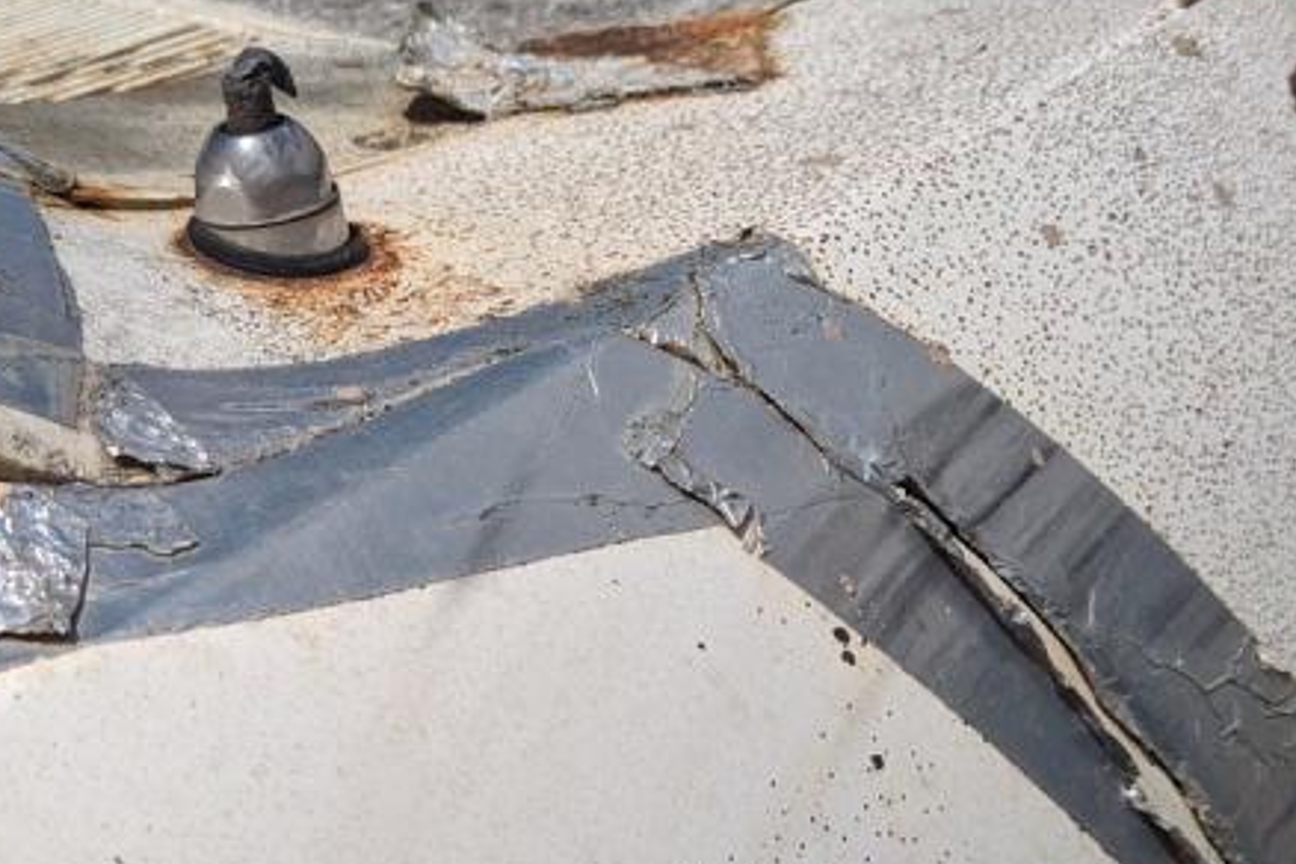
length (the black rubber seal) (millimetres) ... 48
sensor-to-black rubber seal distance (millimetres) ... 833
